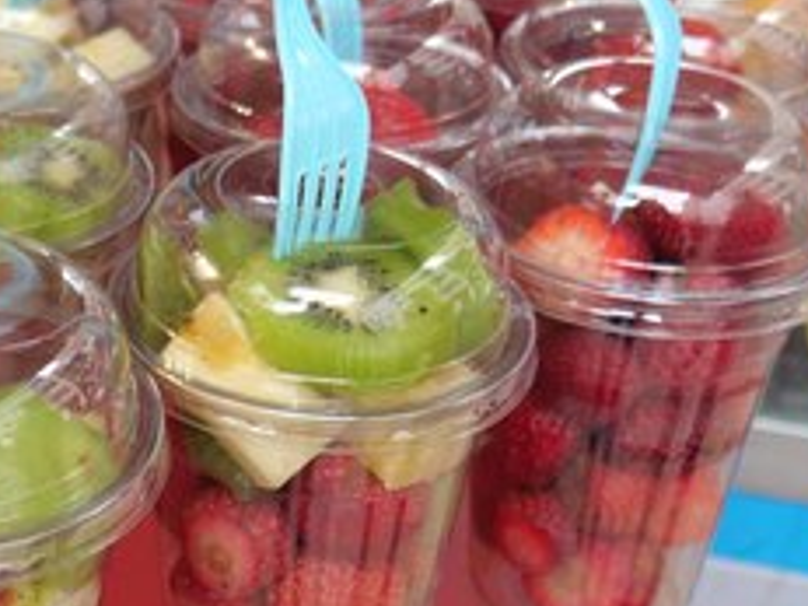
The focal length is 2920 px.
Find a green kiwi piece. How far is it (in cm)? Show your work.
Location: (348, 313)
Opposite edges: (229, 292), (456, 334)
Span in pixels = √((456 − 229)² + (334 − 292)²) = 231 px
True span ≈ 4.6 cm
Depth = focal length × true span ÷ span in pixels = 2920 × 4.6 ÷ 231 = 58.1 cm
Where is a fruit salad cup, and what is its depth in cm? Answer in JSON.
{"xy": [316, 446], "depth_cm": 57.0}
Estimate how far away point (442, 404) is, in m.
0.57
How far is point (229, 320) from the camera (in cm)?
58.4
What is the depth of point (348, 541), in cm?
58.2
